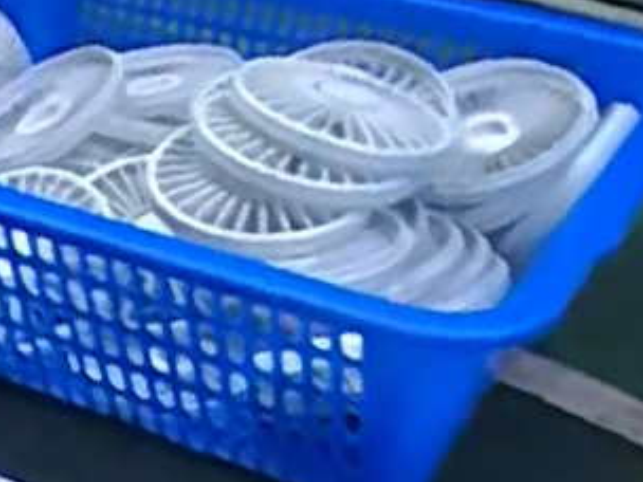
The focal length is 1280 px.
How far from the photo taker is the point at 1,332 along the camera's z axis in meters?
0.504

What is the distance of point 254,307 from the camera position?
413mm

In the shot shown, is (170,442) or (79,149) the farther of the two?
(79,149)

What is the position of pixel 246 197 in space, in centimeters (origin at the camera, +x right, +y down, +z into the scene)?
(-2.9, -1.6, 48.9)

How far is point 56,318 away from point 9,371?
45 mm

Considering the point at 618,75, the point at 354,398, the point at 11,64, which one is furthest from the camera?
the point at 11,64

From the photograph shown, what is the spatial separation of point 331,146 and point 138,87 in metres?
0.184

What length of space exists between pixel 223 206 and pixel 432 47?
0.652 feet

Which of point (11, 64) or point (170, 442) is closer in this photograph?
point (170, 442)

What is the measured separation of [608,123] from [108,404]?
0.236 meters

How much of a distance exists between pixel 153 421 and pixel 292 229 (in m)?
0.091

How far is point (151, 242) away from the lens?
0.405 meters

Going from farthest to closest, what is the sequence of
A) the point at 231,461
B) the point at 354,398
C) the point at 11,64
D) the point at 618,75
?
the point at 11,64, the point at 618,75, the point at 231,461, the point at 354,398

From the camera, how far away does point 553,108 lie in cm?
57.0

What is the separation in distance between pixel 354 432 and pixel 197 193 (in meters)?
0.119

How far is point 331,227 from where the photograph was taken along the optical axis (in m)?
0.483

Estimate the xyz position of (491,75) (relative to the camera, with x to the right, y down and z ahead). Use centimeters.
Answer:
(7.7, -7.5, 60.3)

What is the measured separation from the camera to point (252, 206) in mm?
488

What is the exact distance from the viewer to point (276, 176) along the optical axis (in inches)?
19.14

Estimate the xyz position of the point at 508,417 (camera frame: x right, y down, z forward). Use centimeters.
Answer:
(7.2, 6.8, 50.2)

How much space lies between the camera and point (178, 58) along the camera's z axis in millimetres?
675

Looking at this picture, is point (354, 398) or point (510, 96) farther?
point (510, 96)

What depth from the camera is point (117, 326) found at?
46.3cm
